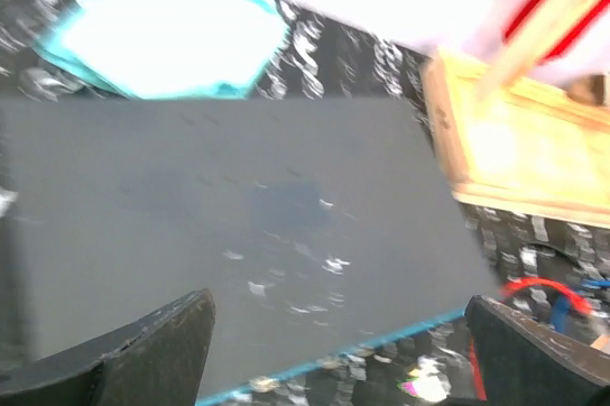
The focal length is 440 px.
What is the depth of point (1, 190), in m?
0.368
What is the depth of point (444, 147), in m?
0.615
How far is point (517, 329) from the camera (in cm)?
11.3
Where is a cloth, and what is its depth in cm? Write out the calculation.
Position in the image: (149, 37)
Edges: (44, 37), (284, 37)
Apparent size = 284 − 44 = 240 px
Real size ≈ 27.0 cm
Distance from the camera = focal length × real size ÷ apparent size = 440 × 27.0 ÷ 240 = 49.5 cm
